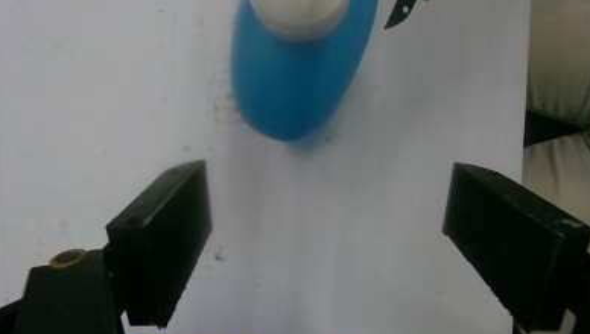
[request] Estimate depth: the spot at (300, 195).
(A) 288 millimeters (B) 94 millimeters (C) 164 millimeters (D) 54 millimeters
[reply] A
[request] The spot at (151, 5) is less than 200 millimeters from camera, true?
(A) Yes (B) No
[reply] B
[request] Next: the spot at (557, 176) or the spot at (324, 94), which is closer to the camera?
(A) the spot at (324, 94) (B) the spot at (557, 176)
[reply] A
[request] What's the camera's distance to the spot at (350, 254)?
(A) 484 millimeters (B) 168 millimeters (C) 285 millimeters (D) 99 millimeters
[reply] C
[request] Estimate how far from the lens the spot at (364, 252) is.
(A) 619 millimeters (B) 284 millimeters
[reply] B
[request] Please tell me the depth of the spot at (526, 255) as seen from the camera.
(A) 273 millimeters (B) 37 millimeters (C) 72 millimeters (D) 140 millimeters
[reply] C
